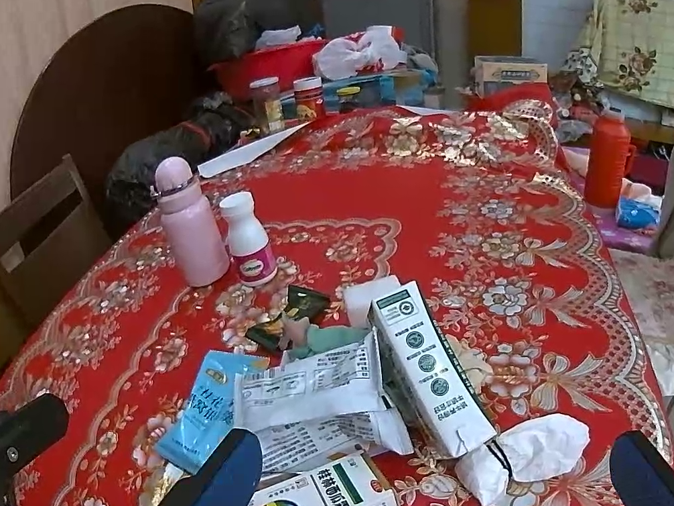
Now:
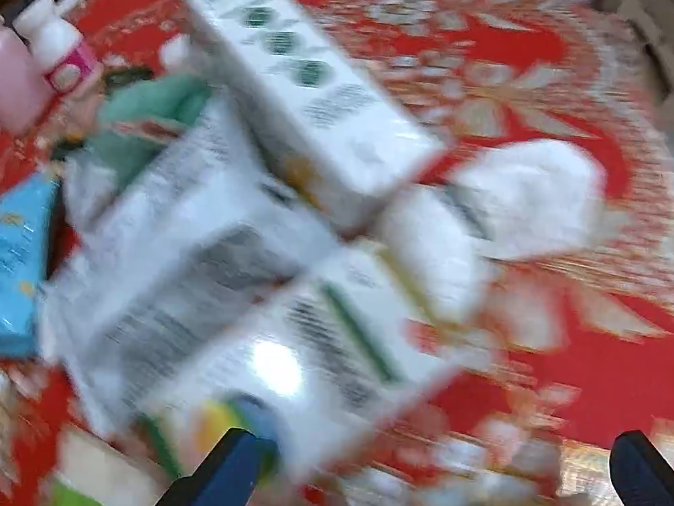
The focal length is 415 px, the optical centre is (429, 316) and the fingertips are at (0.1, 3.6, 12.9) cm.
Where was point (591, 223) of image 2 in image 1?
[587, 463]
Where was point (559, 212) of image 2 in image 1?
[553, 454]
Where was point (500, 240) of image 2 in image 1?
[517, 470]
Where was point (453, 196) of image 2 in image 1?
[497, 448]
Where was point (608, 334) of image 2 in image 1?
out of view
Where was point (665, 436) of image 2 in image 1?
out of view
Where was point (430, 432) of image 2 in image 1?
out of view
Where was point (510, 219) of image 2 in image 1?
[523, 459]
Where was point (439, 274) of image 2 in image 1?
[480, 485]
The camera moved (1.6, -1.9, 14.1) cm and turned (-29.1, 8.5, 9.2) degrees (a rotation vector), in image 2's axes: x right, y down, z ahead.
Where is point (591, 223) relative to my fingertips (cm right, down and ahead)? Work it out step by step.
Match in image 1: (587, 463)
Lens distortion: too large to triangulate
Estimated depth ≈ 16.5 cm
Right of the camera ≈ 6.9 cm
Down from the camera ≈ -4.0 cm
From the fingertips = (right, down, depth) − fingertips = (6.9, -4.0, 16.5) − (0.1, 3.6, 12.9) = (6.8, -7.6, 3.6) cm
Between the fingers? no
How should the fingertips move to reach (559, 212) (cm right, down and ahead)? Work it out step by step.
Match in image 1: (553, 454)
Lens distortion: too large to triangulate
Estimated depth ≈ 15.8 cm
Right of the camera ≈ 5.3 cm
Down from the camera ≈ -4.2 cm
From the fingertips = (right, down, depth) − fingertips = (5.3, -4.2, 15.8) − (0.1, 3.6, 12.9) = (5.2, -7.8, 2.9) cm
Between the fingers? no
